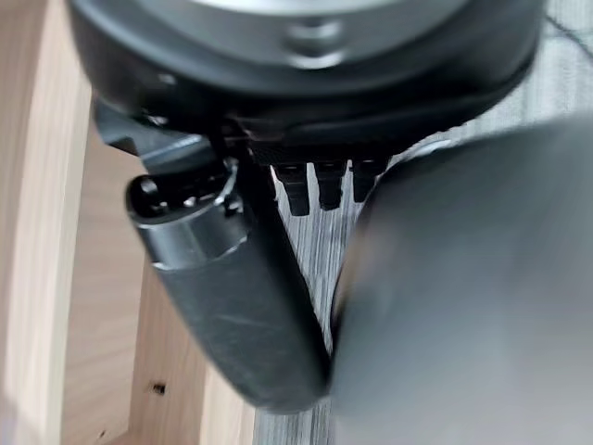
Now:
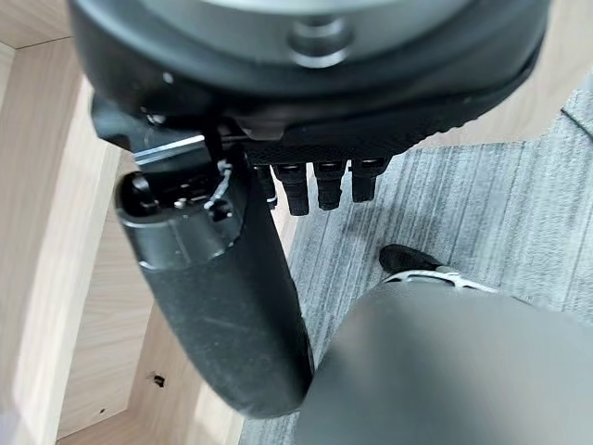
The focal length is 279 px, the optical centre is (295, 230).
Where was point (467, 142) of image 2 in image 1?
hidden
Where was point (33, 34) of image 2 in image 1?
out of view
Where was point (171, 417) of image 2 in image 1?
[180, 424]
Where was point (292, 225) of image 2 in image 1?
hidden
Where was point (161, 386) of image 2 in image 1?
[162, 395]
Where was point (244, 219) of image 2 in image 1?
on the gripper
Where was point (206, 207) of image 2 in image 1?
moved
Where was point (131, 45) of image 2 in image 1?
on the gripper
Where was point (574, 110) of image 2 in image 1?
hidden
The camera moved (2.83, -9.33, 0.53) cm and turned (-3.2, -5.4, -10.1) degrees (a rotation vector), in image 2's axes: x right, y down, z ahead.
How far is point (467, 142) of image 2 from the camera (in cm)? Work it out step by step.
Same point in image 1: hidden, so can't triangulate
Depth: about 49.9 cm
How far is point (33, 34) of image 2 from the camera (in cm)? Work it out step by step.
Same point in image 1: out of view, so can't triangulate
Depth: about 34.4 cm
